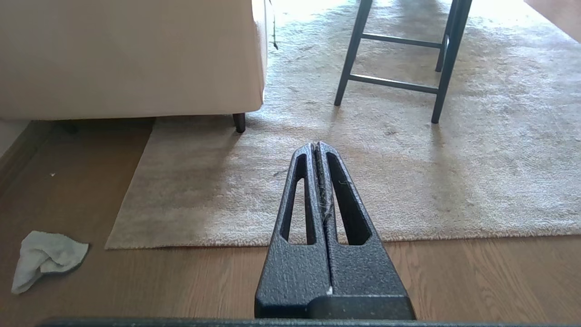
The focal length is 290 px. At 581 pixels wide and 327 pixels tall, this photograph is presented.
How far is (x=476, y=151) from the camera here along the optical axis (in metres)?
1.00

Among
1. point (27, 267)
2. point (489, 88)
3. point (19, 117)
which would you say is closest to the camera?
point (27, 267)

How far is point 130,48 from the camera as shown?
76.2 centimetres

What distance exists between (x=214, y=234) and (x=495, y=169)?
0.92 m

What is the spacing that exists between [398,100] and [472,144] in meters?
0.32

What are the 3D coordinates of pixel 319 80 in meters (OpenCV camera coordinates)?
(0.125, -0.371, 1.282)

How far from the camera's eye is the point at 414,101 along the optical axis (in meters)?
1.18

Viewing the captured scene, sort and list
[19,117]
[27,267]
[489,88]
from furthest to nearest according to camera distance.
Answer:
[489,88]
[19,117]
[27,267]

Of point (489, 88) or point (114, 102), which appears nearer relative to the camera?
point (114, 102)

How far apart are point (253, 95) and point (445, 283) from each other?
0.73 m

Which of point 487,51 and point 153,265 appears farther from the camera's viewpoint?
point 487,51

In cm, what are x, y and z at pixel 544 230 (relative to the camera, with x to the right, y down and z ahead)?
(71.5, 18.6, 81.8)

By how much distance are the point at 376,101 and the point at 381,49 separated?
42.2cm

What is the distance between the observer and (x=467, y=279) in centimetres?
73.5

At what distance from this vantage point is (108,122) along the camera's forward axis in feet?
3.75

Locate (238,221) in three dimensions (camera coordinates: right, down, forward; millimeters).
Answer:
(-153, 163, 848)

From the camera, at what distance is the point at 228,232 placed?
82.5 centimetres

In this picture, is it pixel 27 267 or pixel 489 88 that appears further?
pixel 489 88

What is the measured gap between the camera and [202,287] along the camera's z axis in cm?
74.1

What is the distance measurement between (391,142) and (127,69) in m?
0.86

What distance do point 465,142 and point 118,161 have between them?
4.008ft

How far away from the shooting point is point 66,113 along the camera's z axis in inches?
36.14

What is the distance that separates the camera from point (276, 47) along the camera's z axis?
1460 mm
